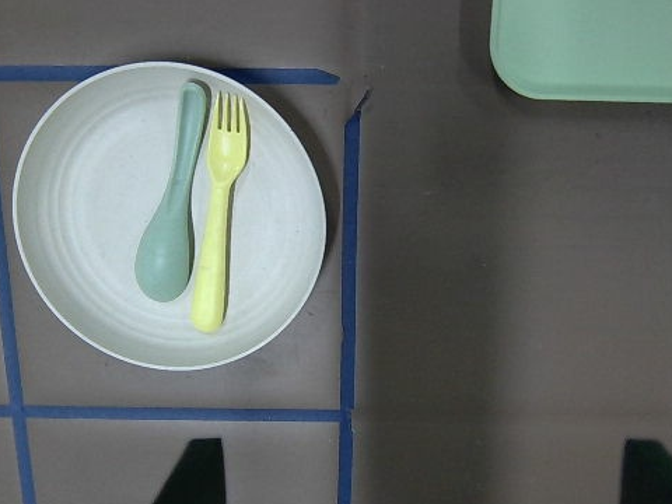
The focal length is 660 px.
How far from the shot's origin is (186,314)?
1.547 feet

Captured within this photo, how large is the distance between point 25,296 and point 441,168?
30.8cm

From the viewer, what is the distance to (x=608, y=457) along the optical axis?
0.49 meters

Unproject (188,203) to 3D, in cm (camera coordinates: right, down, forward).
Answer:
(-10.0, -3.3, 44.7)

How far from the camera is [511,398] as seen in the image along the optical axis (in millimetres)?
479

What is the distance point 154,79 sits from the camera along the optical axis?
41.6 cm

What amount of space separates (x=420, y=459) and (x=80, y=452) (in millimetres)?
258

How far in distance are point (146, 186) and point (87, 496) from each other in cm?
25.0

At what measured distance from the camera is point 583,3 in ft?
1.33

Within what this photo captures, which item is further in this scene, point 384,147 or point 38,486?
point 38,486

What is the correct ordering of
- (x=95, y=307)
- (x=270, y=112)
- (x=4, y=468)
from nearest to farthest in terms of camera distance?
(x=270, y=112) → (x=95, y=307) → (x=4, y=468)

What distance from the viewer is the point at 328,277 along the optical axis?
0.46 meters

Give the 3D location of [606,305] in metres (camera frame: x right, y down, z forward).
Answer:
(0.192, 0.038, 0.457)

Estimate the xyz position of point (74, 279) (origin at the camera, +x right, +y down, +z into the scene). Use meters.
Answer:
(-0.181, 0.019, 0.462)

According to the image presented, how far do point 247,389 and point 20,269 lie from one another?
0.597 feet

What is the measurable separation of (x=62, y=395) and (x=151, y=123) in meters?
0.22

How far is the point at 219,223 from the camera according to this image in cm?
44.1

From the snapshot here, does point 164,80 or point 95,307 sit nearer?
point 164,80

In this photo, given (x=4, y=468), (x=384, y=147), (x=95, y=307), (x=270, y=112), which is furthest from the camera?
(x=4, y=468)

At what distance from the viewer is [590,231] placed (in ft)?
1.46

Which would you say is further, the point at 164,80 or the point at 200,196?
the point at 200,196

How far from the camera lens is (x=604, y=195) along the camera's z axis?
0.44 meters

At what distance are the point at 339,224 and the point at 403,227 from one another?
0.04 meters
